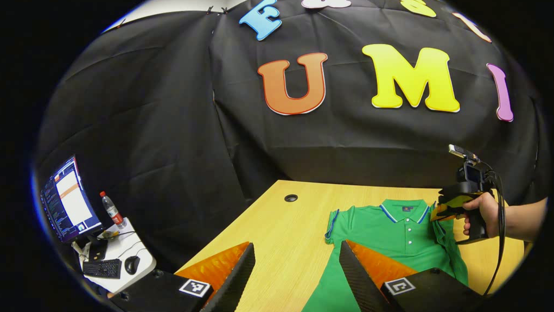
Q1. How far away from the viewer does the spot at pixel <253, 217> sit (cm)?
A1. about 54.1 cm

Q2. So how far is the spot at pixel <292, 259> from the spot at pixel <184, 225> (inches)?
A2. about 22.3 in

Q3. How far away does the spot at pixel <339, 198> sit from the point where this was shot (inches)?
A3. about 22.3 in

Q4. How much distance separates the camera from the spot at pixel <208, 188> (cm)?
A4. about 72.1 cm

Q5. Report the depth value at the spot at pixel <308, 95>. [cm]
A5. about 60.4 cm

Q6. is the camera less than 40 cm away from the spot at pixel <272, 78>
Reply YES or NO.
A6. NO

